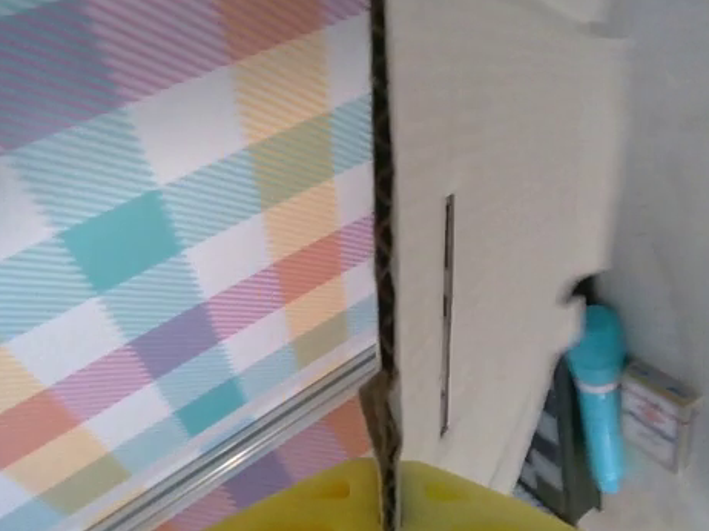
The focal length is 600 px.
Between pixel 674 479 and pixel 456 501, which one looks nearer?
pixel 456 501

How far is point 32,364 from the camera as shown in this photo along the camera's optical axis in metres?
0.574

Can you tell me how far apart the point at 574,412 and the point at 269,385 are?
1.526ft

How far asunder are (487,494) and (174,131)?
46.8cm

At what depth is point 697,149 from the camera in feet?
1.163

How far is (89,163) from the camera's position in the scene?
468mm

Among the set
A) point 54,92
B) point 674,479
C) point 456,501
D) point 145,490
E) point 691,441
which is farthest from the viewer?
point 145,490

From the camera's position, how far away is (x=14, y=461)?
0.652 m

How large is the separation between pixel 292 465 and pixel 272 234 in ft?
1.390

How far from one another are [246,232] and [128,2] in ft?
0.882

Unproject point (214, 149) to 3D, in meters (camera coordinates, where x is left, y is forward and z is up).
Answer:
(0.122, 0.530, 0.101)

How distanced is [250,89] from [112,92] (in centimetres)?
11.4

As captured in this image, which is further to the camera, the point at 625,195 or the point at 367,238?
the point at 367,238

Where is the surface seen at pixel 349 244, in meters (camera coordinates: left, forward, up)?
(0.006, 0.752, 0.026)

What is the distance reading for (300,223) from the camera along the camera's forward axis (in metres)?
0.668

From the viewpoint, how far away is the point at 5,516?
2.324 ft

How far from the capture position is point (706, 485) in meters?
0.498

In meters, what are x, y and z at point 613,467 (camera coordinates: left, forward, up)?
(-0.247, 0.566, -0.193)

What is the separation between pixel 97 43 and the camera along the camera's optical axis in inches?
16.14

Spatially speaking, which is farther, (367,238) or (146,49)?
(367,238)

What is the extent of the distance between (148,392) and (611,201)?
1.802 feet

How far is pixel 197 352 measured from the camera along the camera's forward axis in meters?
0.717

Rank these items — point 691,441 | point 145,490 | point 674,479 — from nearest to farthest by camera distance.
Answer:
point 691,441
point 674,479
point 145,490
